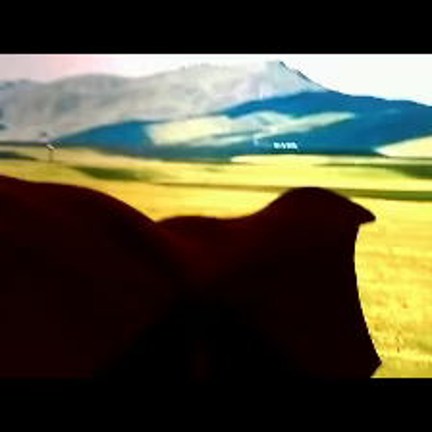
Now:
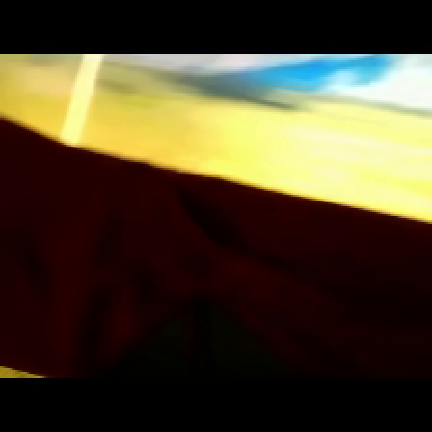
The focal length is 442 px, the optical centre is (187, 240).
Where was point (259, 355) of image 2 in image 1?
on the gripper
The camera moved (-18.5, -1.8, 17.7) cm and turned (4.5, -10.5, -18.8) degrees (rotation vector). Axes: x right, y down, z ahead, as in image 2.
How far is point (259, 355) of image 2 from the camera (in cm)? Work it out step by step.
In image 1: it moves with the camera, so can't triangulate
Estimated depth ≈ 11.8 cm
